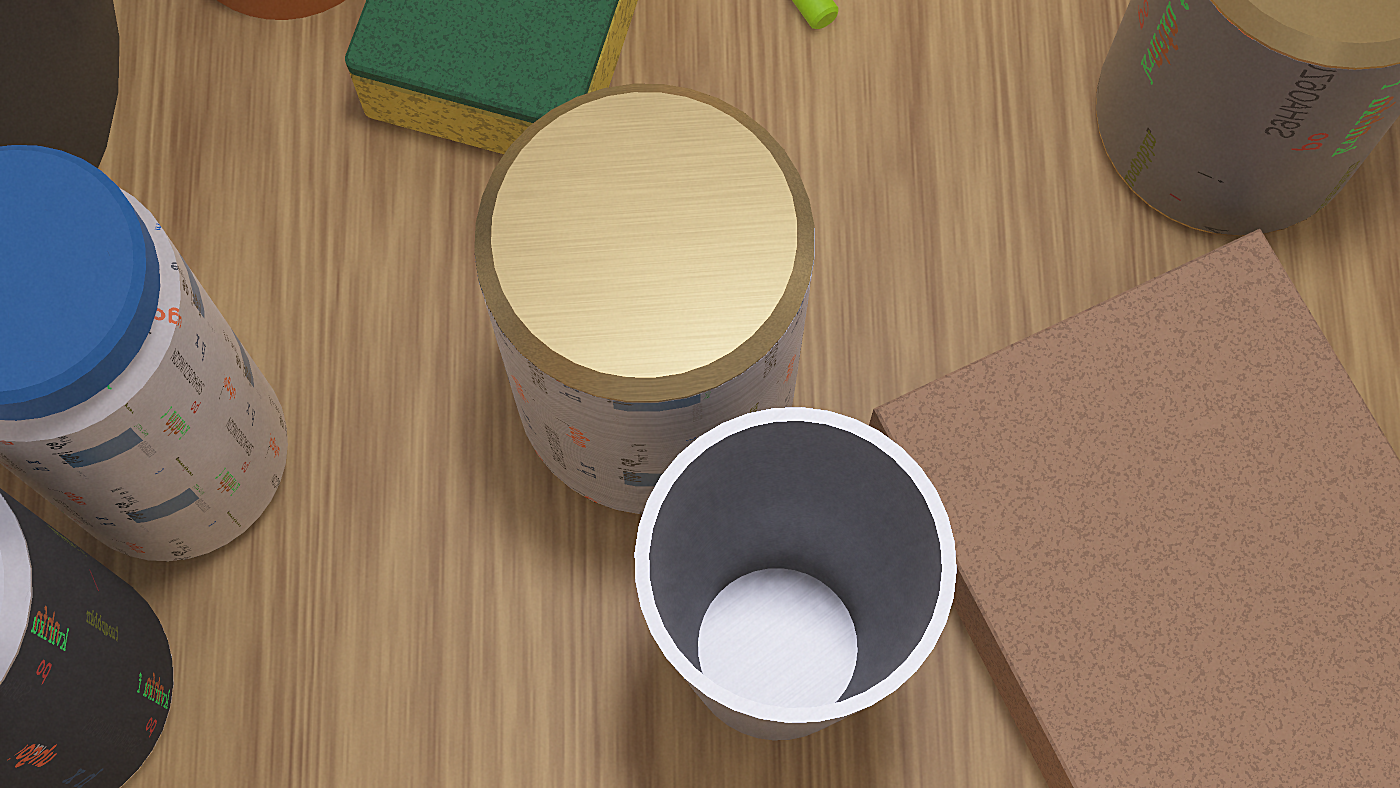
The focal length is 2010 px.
distance camera to the surface at (682, 353) (mm) = 425
point-to-point distance the cup seen at (794, 569)–the can seen at (643, 280) (mm) = 119
relative depth the cup seen at (794, 569) wrt the can seen at (643, 280) (mm) = 89
deeper of the surface at (1204, 769) and the surface at (1086, 48) = surface at (1086, 48)
camera-to-surface at (1199, 711) distance (mm) = 485
the surface at (947, 452) z distance from camera (mm) = 504
depth of the surface at (472, 386) (mm) = 538
the surface at (641, 493) distance from viewpoint (mm) = 502
